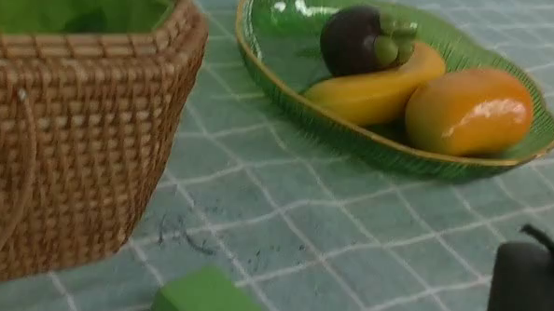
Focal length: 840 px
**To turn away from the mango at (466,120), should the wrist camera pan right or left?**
Left.

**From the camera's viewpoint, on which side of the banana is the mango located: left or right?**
Right.

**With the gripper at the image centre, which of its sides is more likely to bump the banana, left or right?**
Right.

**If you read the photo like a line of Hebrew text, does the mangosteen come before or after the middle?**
Before.

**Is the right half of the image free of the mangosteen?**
No.

